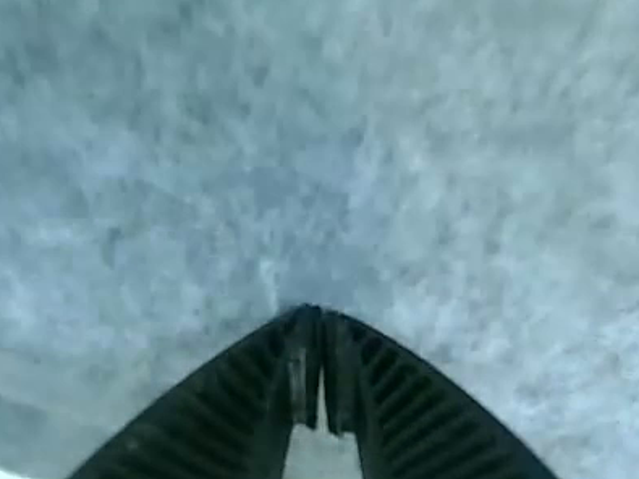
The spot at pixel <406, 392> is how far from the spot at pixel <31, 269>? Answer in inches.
~2.5 inches
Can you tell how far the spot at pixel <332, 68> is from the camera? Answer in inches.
~4.1 inches
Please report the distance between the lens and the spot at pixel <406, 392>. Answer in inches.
~4.1 inches
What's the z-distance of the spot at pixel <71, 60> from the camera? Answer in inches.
~4.3 inches
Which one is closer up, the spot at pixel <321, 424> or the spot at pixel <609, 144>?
The spot at pixel <609, 144>
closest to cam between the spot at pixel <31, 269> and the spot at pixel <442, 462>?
The spot at pixel <442, 462>
